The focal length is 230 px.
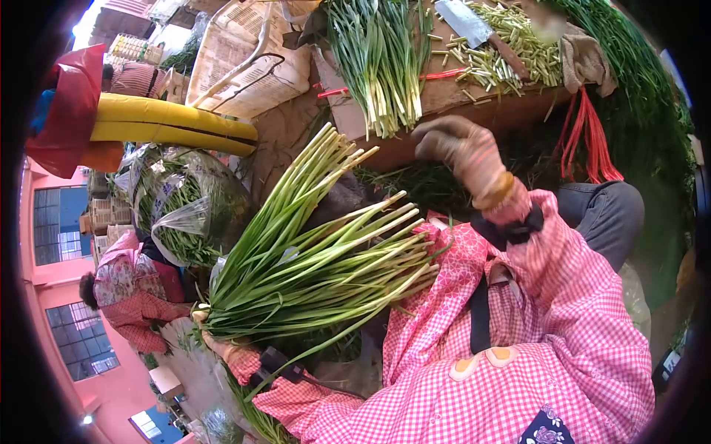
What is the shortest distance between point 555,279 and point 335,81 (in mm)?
550

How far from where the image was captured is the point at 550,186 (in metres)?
0.512

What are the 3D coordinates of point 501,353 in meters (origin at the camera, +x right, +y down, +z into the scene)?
(0.146, 0.138, 0.178)

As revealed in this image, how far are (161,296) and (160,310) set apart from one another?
0.076 m

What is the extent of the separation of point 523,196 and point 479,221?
8.5 centimetres

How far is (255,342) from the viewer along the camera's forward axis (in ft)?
0.994

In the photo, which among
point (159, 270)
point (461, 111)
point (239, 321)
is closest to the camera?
point (239, 321)

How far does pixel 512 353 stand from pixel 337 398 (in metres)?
0.279

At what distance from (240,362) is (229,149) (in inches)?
34.19

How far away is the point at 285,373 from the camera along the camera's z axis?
0.283 m

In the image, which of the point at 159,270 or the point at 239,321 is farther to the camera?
the point at 159,270

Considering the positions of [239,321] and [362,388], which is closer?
[239,321]

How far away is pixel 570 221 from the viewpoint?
14.17 inches

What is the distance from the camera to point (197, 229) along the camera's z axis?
1.629ft

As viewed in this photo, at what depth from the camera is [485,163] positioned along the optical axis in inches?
8.41

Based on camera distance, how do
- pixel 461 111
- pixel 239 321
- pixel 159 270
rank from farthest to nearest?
pixel 159 270, pixel 461 111, pixel 239 321

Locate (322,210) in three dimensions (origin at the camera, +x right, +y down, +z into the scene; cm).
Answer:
(-5.7, -1.8, 31.9)

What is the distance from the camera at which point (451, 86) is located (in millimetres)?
363

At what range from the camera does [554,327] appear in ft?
0.627

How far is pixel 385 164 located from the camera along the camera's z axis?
69.2cm

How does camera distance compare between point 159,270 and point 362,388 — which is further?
point 159,270

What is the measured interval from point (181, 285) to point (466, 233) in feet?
3.831

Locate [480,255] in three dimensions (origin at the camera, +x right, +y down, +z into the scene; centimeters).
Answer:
(19.0, 5.3, 33.0)
